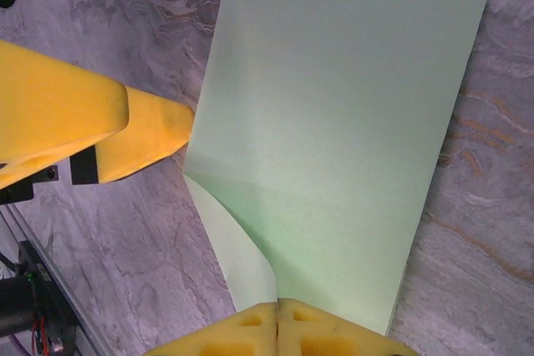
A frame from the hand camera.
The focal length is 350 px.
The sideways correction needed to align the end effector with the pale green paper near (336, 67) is 2.2 centimetres right.
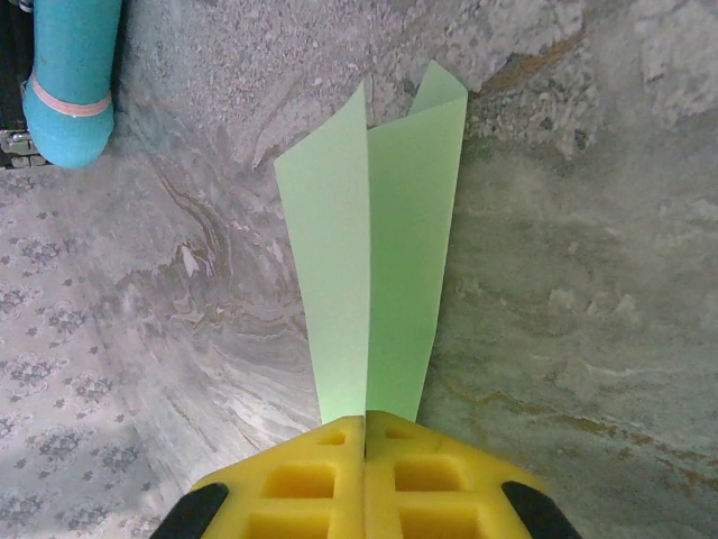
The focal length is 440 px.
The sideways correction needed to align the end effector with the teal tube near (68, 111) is 16.1 centimetres left.
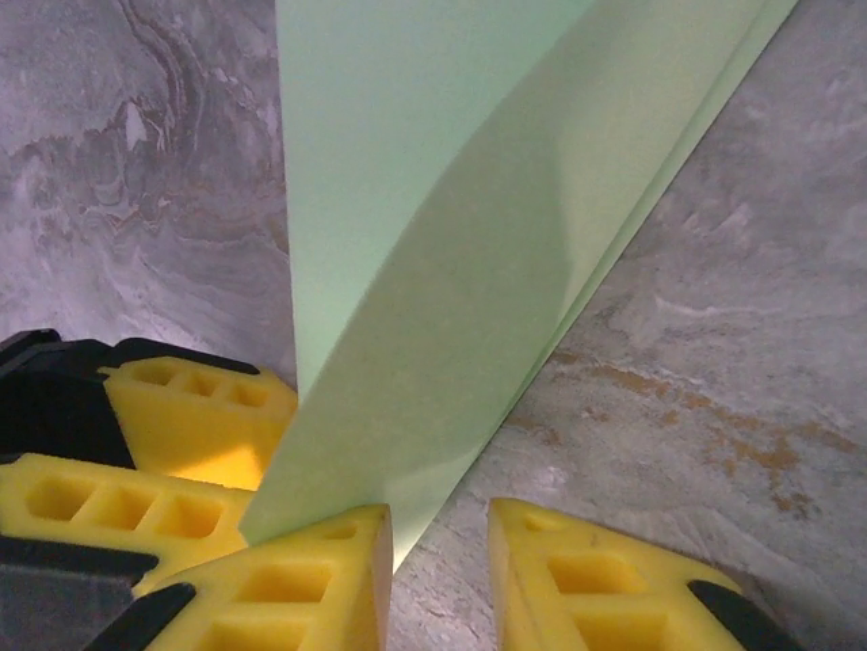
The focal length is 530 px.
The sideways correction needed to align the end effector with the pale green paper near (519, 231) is 1.2 centimetres right.
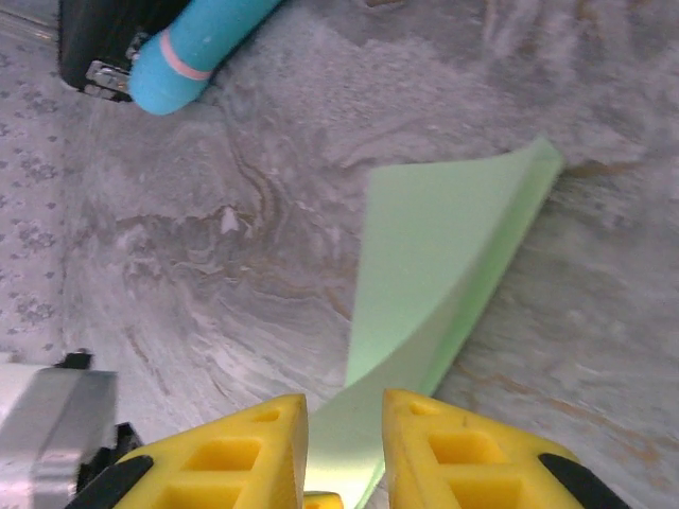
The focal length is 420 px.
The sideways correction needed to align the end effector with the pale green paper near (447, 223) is 3.9 centimetres right.
